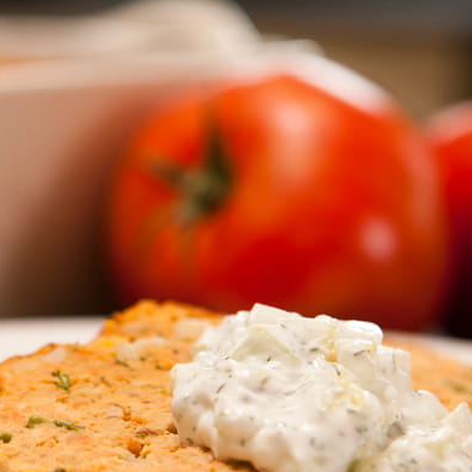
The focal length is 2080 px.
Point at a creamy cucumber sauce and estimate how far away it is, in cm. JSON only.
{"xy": [354, 465], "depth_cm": 32.8}
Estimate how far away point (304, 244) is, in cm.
50.2
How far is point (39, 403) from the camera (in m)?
0.366
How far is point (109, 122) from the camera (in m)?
0.570
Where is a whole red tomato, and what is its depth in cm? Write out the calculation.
Position in the image: (283, 200)
Endpoints: (111, 188), (444, 213)
Size in pixels = sqrt((444 - 111)**2 + (213 - 188)**2) = 334 px
Physical size ~ 8.3 cm
Distance = focal length * physical size / size in pixels = 2080 * 8.3 / 334 = 51.7 cm
